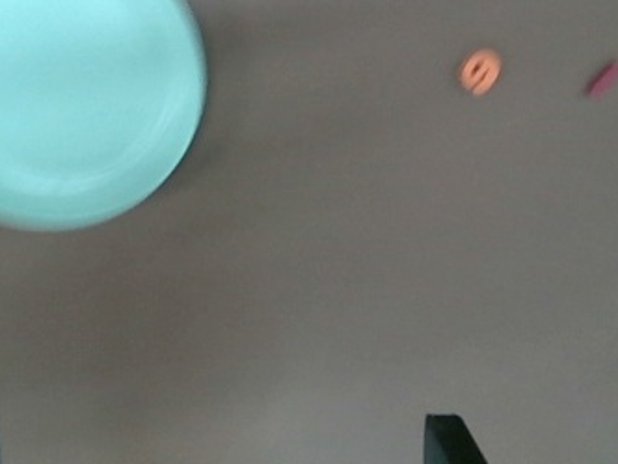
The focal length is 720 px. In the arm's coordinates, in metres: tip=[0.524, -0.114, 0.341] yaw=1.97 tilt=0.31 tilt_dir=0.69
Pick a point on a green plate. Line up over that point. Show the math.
Green plate: at (40, 71)
Where the gripper would land: (194, 66)
Gap right in the image ≈ -0.100 m
Gap up in the image ≈ -0.002 m
Image right, in the arm's axes = (cos(yaw), sin(yaw)) = (cos(1.97), sin(1.97)) = (-0.389, 0.921)
Image up, in the arm's axes = (-sin(yaw), cos(yaw)) = (-0.921, -0.389)
Move = gap right * image right + gap up * image up = -0.100 * (-0.389, 0.921) + (-0.002) * (-0.921, -0.389) = (0.041, -0.091) m
Target = tip + move = (0.524, -0.114) + (0.041, -0.091) = (0.565, -0.205) m
Length of the move = sqrt(0.041^2 + (-0.091)^2) = 0.100 m
Lined up before the move (within 0.02 m)? 0.100 >= 0.02, so no
